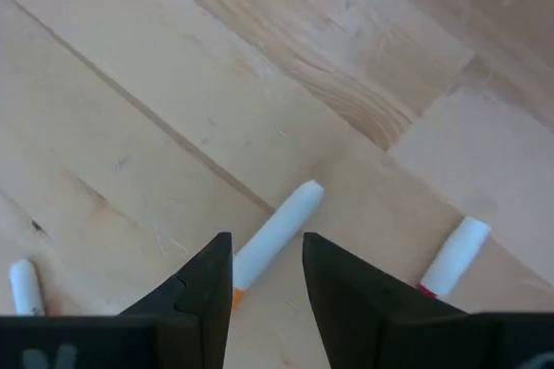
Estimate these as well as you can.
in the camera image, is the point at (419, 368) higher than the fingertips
No.
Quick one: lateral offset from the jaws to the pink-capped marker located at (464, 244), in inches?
Right: 2.9 in.
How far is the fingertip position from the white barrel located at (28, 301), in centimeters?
12.0 cm.
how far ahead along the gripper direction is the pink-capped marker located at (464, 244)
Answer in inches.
0.4 in.
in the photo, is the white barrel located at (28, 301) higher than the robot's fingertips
No.
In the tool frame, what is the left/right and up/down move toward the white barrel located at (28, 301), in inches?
Left: 4.2 in; down: 1.9 in.
